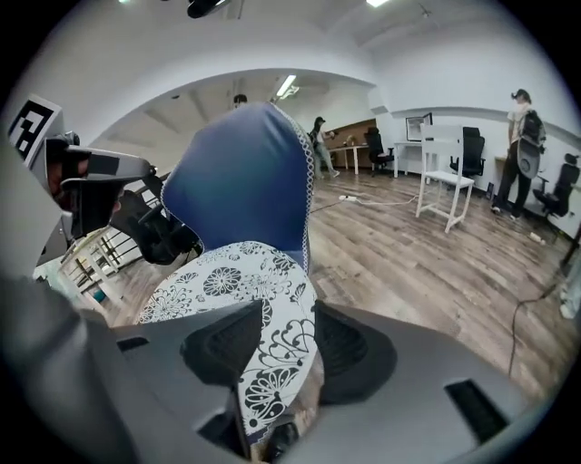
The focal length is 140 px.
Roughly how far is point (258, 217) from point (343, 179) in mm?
2972

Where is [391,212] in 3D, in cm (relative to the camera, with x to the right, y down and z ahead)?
(103.7, -21.5, 122.4)

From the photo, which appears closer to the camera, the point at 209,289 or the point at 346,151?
the point at 209,289

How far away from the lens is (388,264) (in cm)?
73.3

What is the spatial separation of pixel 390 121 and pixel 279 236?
3.77 meters

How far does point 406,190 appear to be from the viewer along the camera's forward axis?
1.64 metres

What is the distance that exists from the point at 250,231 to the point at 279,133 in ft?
0.74

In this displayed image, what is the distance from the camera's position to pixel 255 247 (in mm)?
324

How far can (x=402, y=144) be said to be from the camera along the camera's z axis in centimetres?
187.5

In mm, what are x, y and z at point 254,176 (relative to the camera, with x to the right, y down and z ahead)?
(-76, -120, 270)

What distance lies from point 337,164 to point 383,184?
291.8 cm

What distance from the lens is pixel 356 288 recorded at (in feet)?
2.18

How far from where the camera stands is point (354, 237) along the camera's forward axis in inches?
40.41

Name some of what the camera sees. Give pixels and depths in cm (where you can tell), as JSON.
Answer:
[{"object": "black office chair", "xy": [153, 232]}, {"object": "cushion", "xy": [245, 182], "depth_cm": 28.1}, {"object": "white table", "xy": [411, 144]}]

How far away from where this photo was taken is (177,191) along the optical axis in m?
0.32

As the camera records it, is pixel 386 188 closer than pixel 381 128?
Yes

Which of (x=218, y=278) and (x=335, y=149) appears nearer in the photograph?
(x=218, y=278)

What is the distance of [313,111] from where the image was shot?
385.3 centimetres
